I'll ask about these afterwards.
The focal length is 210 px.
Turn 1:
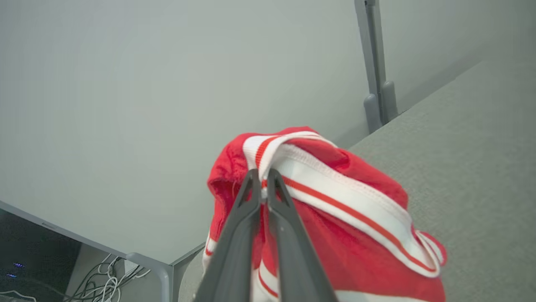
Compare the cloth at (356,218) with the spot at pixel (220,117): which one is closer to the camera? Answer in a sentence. Of the cloth at (356,218) and the spot at pixel (220,117), the camera is closer to the cloth at (356,218).
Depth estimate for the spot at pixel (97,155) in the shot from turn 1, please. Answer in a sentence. The camera sees the spot at pixel (97,155) in the shot from turn 1 at a depth of 46.9cm.
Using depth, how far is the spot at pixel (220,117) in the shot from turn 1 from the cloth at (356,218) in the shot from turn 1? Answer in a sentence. Taking depth into account, the spot at pixel (220,117) in the shot from turn 1 and the cloth at (356,218) in the shot from turn 1 are 46.4cm apart.
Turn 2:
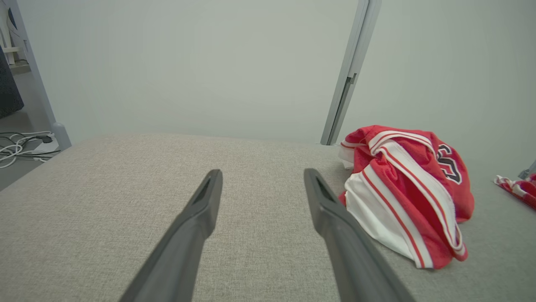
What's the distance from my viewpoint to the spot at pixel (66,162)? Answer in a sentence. The estimated depth of the spot at pixel (66,162) from the camera is 32.1cm.
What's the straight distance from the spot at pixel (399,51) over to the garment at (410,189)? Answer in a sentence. The spot at pixel (399,51) and the garment at (410,189) are 62.1cm apart.
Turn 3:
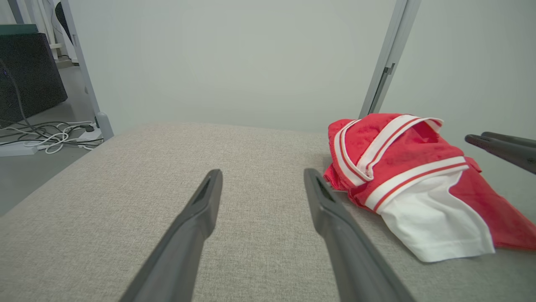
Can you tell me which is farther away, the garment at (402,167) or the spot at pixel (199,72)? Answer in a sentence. Given the garment at (402,167) and the spot at pixel (199,72), the farther one from the lens is the spot at pixel (199,72).
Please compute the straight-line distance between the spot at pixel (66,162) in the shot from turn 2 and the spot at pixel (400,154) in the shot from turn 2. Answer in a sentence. Measured in 3D, the distance from the spot at pixel (66,162) in the shot from turn 2 to the spot at pixel (400,154) in the shot from turn 2 is 49.4cm.
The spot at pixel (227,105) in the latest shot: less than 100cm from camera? Yes.
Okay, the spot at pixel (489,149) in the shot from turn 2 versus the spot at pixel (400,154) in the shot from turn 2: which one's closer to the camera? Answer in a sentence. In the depth comparison of the spot at pixel (489,149) in the shot from turn 2 and the spot at pixel (400,154) in the shot from turn 2, the closer one is the spot at pixel (400,154) in the shot from turn 2.
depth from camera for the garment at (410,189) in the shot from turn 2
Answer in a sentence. The camera sees the garment at (410,189) in the shot from turn 2 at a depth of 23.2cm.
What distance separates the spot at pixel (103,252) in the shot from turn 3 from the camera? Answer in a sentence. Measured from the camera, the spot at pixel (103,252) in the shot from turn 3 is 19.0cm away.
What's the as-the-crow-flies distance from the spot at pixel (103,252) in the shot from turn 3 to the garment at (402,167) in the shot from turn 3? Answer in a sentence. The vector from the spot at pixel (103,252) in the shot from turn 3 to the garment at (402,167) in the shot from turn 3 has a length of 31.5cm.
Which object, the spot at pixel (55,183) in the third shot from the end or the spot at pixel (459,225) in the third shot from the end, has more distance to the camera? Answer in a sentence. When the spot at pixel (55,183) in the third shot from the end and the spot at pixel (459,225) in the third shot from the end are compared by camera distance, the farther is the spot at pixel (55,183) in the third shot from the end.
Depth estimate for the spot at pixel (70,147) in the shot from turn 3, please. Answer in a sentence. The z-distance from the camera to the spot at pixel (70,147) in the shot from turn 3 is 101.9cm.
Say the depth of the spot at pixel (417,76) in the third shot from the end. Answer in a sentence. The spot at pixel (417,76) in the third shot from the end sits 65.3cm from the camera.
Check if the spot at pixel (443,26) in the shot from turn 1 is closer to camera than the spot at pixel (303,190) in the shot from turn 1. No.
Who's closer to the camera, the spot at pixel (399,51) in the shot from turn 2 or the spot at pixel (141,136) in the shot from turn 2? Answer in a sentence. Checking the spot at pixel (399,51) in the shot from turn 2 against the spot at pixel (141,136) in the shot from turn 2, the one with less depth is the spot at pixel (141,136) in the shot from turn 2.
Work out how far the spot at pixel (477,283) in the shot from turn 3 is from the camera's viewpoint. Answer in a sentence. From the lens, the spot at pixel (477,283) in the shot from turn 3 is about 18.9cm away.
